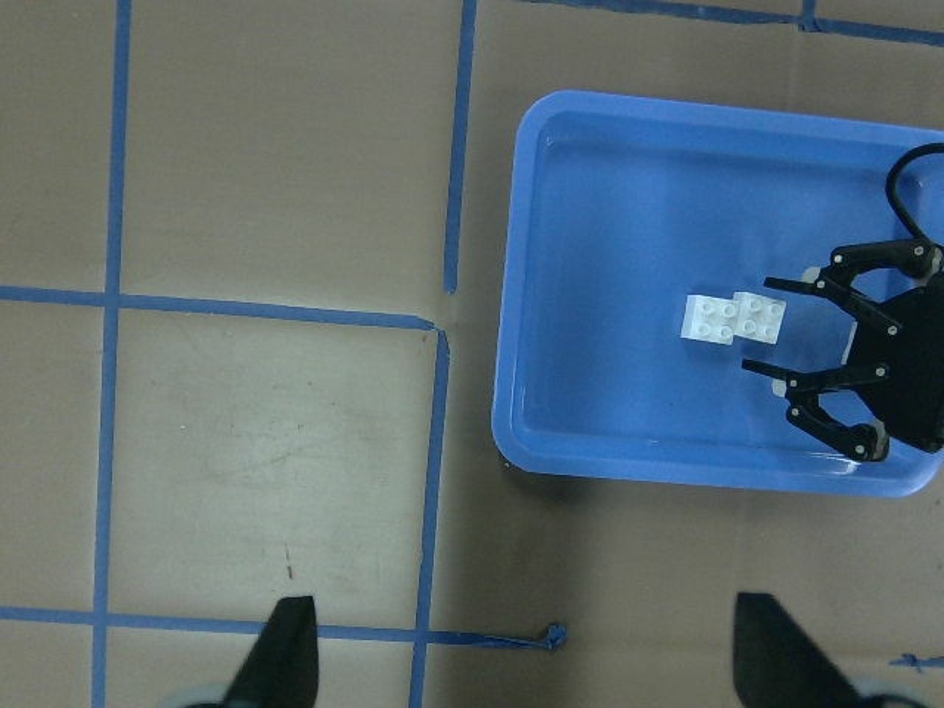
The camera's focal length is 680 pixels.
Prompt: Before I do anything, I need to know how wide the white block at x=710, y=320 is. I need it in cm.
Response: Roughly 3.6 cm.

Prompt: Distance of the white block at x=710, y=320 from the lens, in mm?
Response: Roughly 495 mm from the viewpoint.

